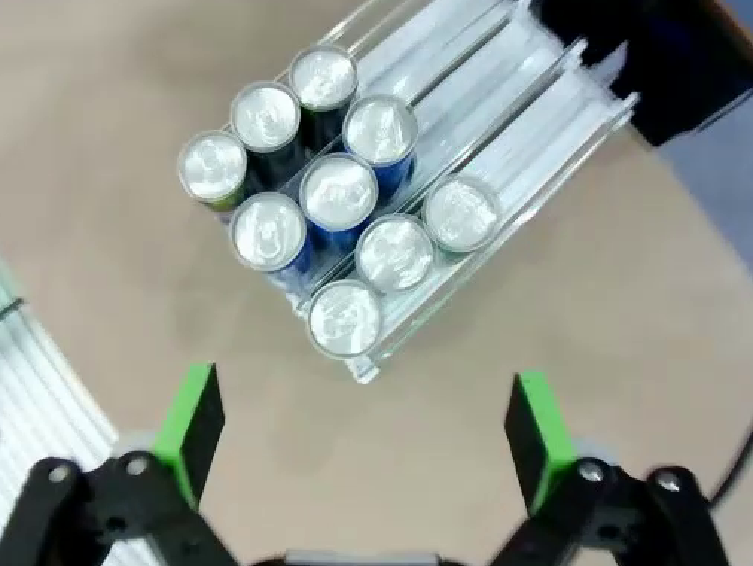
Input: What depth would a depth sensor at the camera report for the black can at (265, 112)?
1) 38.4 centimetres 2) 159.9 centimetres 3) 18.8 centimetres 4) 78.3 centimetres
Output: 1
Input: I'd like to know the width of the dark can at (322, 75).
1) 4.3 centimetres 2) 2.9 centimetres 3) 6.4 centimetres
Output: 1
